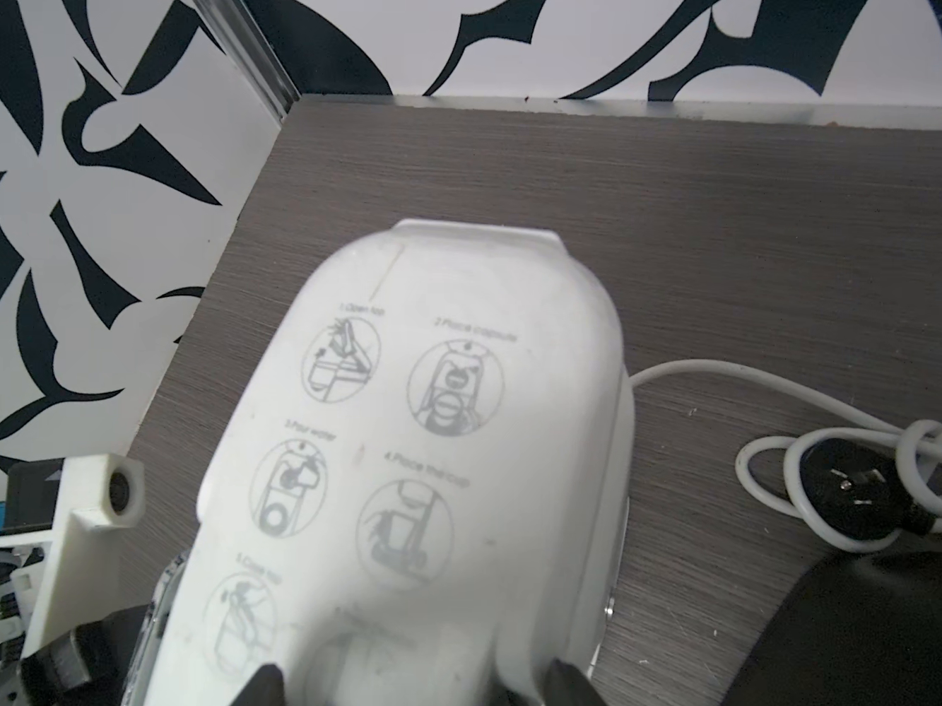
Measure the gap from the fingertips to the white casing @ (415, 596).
around 17 mm
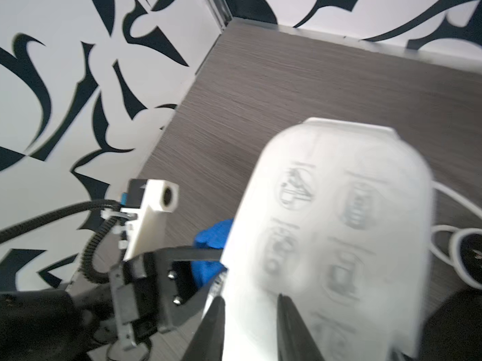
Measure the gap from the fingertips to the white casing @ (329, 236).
around 48 mm
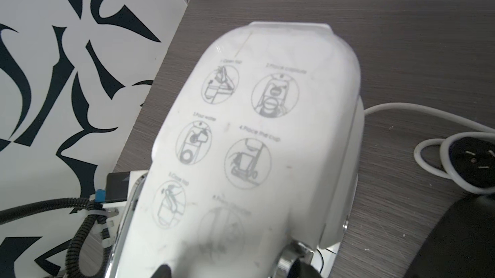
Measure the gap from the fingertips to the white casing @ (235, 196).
around 31 mm
